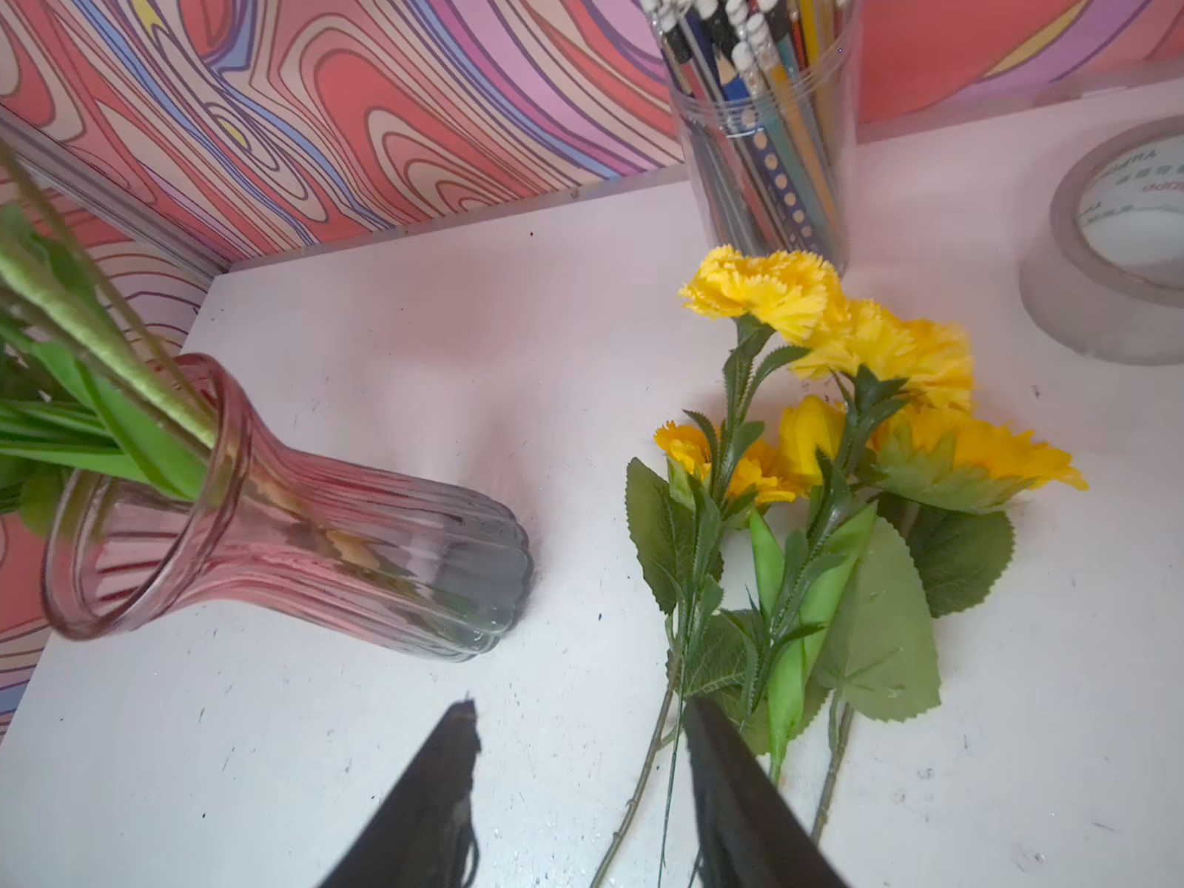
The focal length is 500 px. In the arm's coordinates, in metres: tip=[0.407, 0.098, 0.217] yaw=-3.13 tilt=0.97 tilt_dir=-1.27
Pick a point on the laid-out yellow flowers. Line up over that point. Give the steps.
Laid-out yellow flowers: at (813, 431)
Spot straight below the gripper: (735, 710)
Error right in the picture ≈ 0.059 m
Error up in the picture ≈ 0.117 m
Picture right, in the arm's axes = (cos(yaw), sin(yaw)) = (cos(-3.13), sin(-3.13)) = (-1.000, -0.012)
Picture up, in the arm's axes = (-sin(yaw), cos(yaw)) = (0.012, -1.000)
Move = error right × picture right + error up × picture up = 0.059 × (-1.000, -0.012) + 0.117 × (0.012, -1.000) = (-0.058, -0.118) m
Target = tip + move = (0.407, 0.098) + (-0.058, -0.118) = (0.349, -0.020) m
Length of the move = √((-0.058)² + (-0.118)²) = 0.131 m
Lined up to begin with (within 0.02 m)? 0.131 ≥ 0.02, so no
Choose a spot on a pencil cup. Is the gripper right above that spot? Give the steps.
Pencil cup: at (769, 154)
Spot straight below the gripper: (735, 710)
Error right in the picture ≈ 0.059 m
Error up in the picture ≈ 0.224 m
Picture right, in the arm's axes = (cos(yaw), sin(yaw)) = (cos(-3.13), sin(-3.13)) = (-1.000, -0.012)
Picture up, in the arm's axes = (-sin(yaw), cos(yaw)) = (0.012, -1.000)
Move = error right × picture right + error up × picture up = 0.059 × (-1.000, -0.012) + 0.224 × (0.012, -1.000) = (-0.056, -0.225) m
Target = tip + move = (0.407, 0.098) + (-0.056, -0.225) = (0.351, -0.127) m
Length of the move = √((-0.056)² + (-0.225)²) = 0.232 m
Lined up (within 0.02 m)? 0.232 ≥ 0.02, so no
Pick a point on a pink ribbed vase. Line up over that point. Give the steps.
Pink ribbed vase: at (285, 553)
Spot straight below the gripper: (735, 710)
Error right in the picture ≈ -0.150 m
Error up in the picture ≈ 0.053 m
Picture right, in the arm's axes = (cos(yaw), sin(yaw)) = (cos(-3.13), sin(-3.13)) = (-1.000, -0.012)
Picture up, in the arm's axes = (-sin(yaw), cos(yaw)) = (0.012, -1.000)
Move = error right × picture right + error up × picture up = -0.150 × (-1.000, -0.012) + 0.053 × (0.012, -1.000) = (0.151, -0.051) m
Target = tip + move = (0.407, 0.098) + (0.151, -0.051) = (0.558, 0.047) m
Length of the move = √(0.151² + (-0.051)²) = 0.159 m
Lined up to begin with (within 0.02 m)? 0.159 ≥ 0.02, so no
